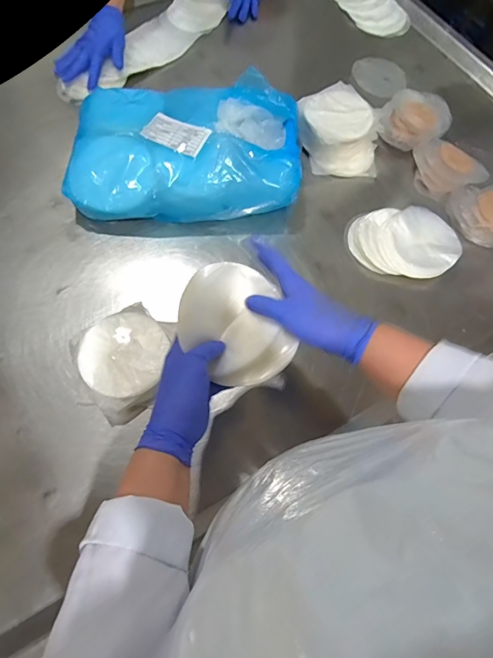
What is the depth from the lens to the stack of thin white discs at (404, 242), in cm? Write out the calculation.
Opposite edges: (346, 233), (462, 249)
Actual size across the view ≈ 20.1 cm
Size in the image = sqrt((462 - 346)^2 + (249 - 233)^2) = 117 px
Focal length ≈ 400 px
Distance from the camera = focal length * actual size / size in the image = 400 * 20.1 / 117 = 68.7 cm
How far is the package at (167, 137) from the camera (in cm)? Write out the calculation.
Opposite edges: (62, 182), (300, 151)
Actual size across the view ≈ 42.6 cm
Size in the image = sqrt((300 - 62)^2 + (182 - 151)^2) = 240 px
Distance from the camera = focal length * actual size / size in the image = 400 * 42.6 / 240 = 71.0 cm
